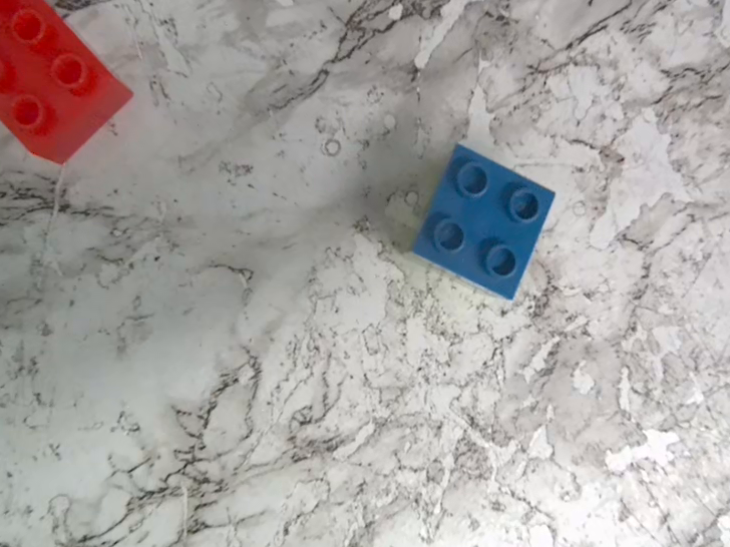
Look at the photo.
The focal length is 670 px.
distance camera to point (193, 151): 0.22 metres.
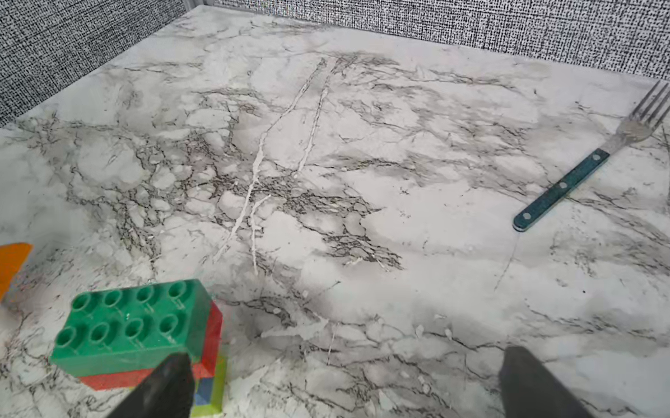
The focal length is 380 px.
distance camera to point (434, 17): 0.49 metres.
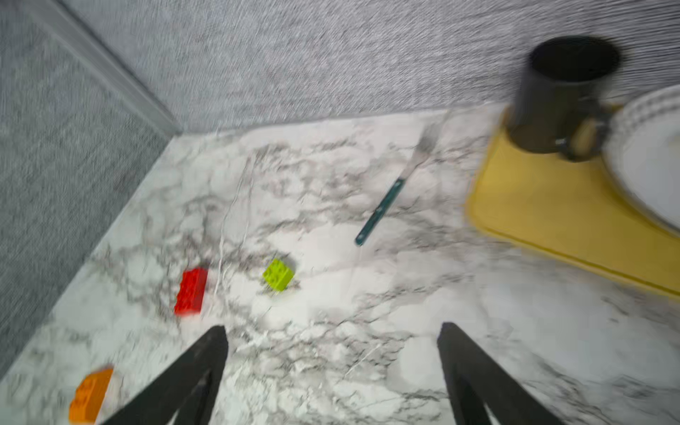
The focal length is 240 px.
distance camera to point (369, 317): 0.29 metres.
